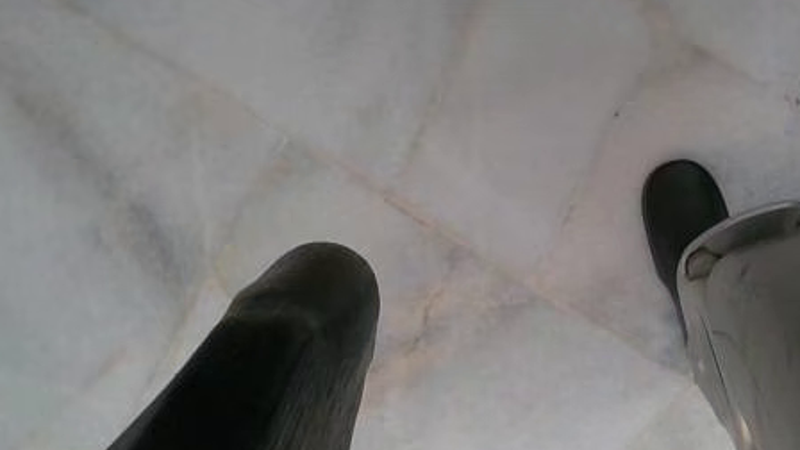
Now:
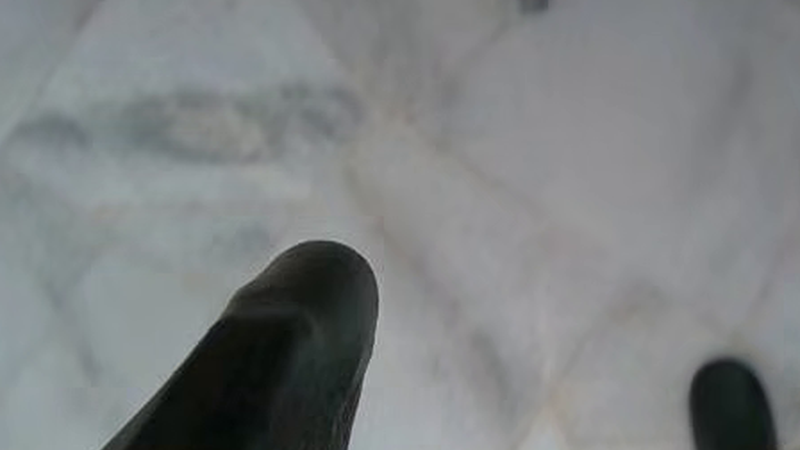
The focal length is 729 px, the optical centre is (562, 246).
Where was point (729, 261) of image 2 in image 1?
[379, 116]
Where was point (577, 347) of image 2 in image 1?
[235, 211]
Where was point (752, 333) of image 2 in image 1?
[405, 187]
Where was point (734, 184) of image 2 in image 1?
[380, 35]
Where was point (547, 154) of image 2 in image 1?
[185, 11]
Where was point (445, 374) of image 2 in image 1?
[108, 246]
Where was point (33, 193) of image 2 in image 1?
out of view
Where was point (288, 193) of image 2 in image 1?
out of view
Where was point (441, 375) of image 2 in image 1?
[104, 248]
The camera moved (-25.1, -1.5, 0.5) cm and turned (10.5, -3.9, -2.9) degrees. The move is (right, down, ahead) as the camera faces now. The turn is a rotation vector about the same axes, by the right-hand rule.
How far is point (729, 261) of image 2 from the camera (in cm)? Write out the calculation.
In image 1: (379, 116)
Lens distortion: small
Without the rotation = (379, 116) rotated by (-10.5, 3.9, 2.9) degrees = (437, 244)
Shift in x = 437 - 729 = -292 px
Pixels from centre = 437 - 562 = -125 px
Depth = (focal length · move right - pixels from centre · move ahead) / shift = (729 · (-25.1) - (-125) · 0.5) / (-292) = (-18297.9 - (-62.5)) / (-292) = -18235.4 / (-292) = 62.5 cm
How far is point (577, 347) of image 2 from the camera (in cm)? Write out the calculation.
In image 1: (235, 211)
Lens distortion: small
Without the rotation = (235, 211) rotated by (-10.5, 3.9, 2.9) degrees = (290, 329)
Shift in x = 290 - 577 = -287 px
Pixels from centre = 290 - 562 = -272 px
Depth = (focal length · move right - pixels from centre · move ahead) / shift = (729 · (-25.1) - (-272) · 0.5) / (-287) = (-18297.9 - (-136)) / (-287) = -18161.9 / (-287) = 63.3 cm
